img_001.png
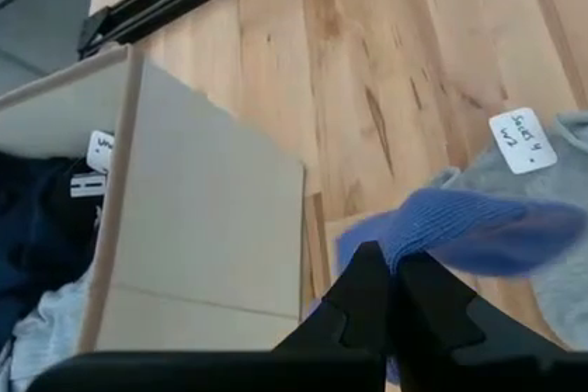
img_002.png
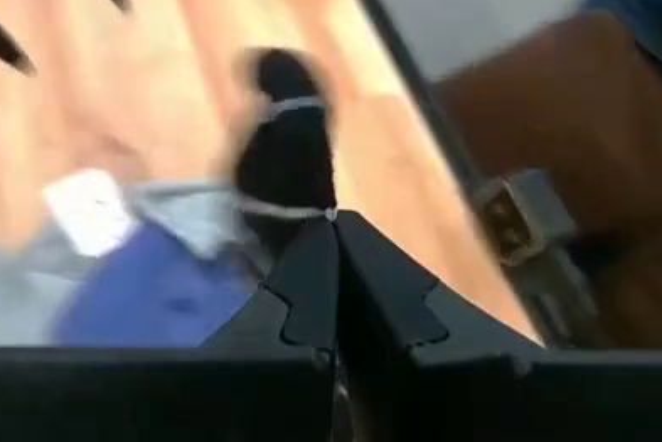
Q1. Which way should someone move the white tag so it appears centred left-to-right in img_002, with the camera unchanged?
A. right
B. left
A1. A

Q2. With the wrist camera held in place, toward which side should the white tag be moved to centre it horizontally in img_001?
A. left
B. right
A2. A

